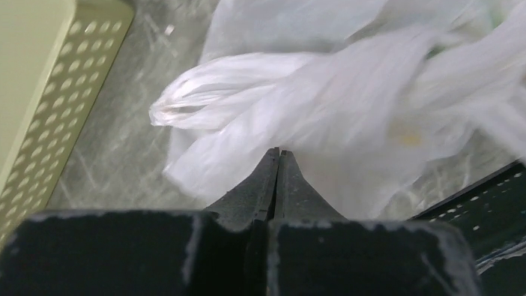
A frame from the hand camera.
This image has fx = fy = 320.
Estimate the left/right move needed to align the gripper with the pale green perforated basket at (x=31, y=64).
A) left 21.9 centimetres
B) right 21.9 centimetres
=> A)
Would the gripper still be short of the pale green perforated basket at (x=31, y=64) after advancing 16 centimetres in the direction it points?
A) Yes
B) No
=> B)
How far does the arm still need to advance before the fingertips are even with the thin crinkly white plastic bag at (x=353, y=79) in cm?
=> 1.9 centimetres
Camera view: the thin crinkly white plastic bag at (x=353, y=79) left or right of the gripper?
A) left
B) right
=> B)
